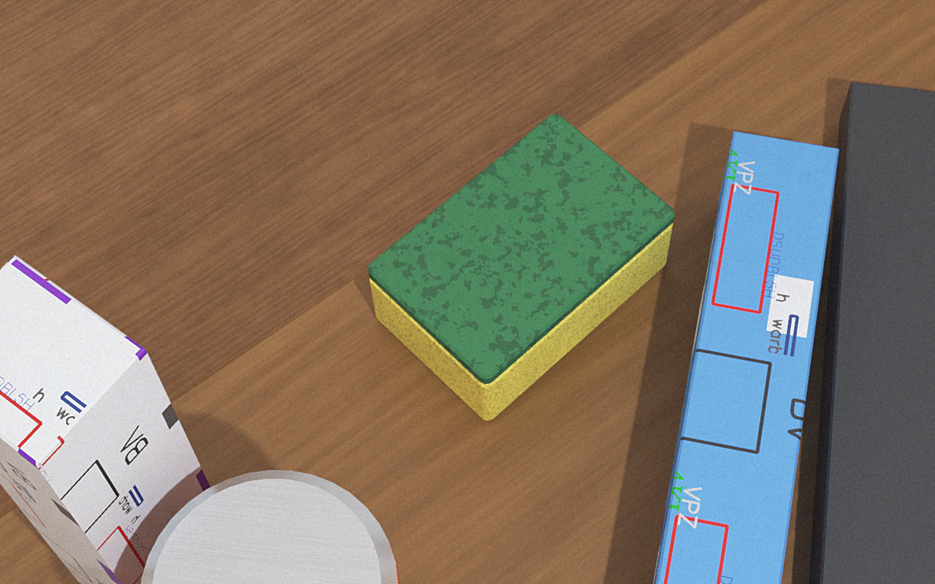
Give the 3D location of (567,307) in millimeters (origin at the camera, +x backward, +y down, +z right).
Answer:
(-525, 5, 33)

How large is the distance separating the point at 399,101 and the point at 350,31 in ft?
0.346

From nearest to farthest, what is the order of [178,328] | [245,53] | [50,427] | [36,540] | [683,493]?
[50,427], [683,493], [36,540], [178,328], [245,53]

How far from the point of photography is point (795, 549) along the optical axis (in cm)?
52.2

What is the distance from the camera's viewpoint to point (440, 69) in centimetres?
161.2

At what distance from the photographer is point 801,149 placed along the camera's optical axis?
0.541m

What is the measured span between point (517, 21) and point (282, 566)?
129.5cm

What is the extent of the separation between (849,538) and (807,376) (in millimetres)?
53

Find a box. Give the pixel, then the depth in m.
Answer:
[86,432], 0.372 m

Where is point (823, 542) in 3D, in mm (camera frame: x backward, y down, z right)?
(-497, 79, 113)

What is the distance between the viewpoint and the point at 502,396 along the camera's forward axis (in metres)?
0.535

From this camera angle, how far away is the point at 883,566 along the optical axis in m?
0.492

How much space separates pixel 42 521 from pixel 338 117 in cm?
116.4

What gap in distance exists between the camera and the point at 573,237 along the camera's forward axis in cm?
53.8

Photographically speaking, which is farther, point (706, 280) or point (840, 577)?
point (706, 280)

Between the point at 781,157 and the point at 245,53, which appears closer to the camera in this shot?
the point at 781,157

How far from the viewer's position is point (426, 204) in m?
1.536

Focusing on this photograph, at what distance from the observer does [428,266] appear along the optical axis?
0.534m
